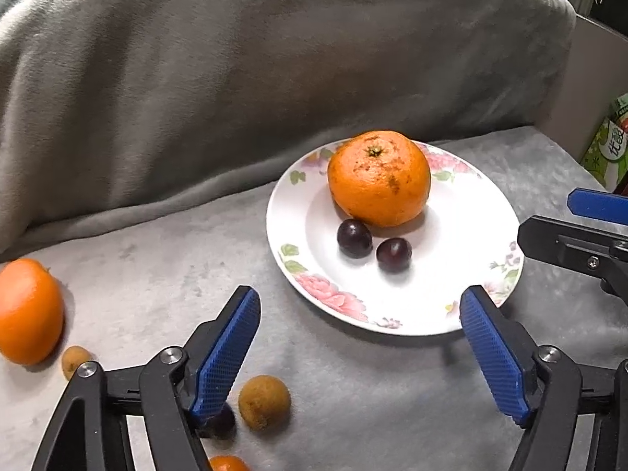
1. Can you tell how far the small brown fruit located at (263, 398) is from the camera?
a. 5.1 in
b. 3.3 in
a.
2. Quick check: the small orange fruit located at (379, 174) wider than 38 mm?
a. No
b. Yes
b.
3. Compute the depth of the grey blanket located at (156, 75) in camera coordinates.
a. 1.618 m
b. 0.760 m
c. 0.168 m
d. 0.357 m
c.
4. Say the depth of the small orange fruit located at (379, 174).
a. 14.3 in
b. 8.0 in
b.
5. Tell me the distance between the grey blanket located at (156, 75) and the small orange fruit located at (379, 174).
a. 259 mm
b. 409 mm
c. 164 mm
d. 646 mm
c.
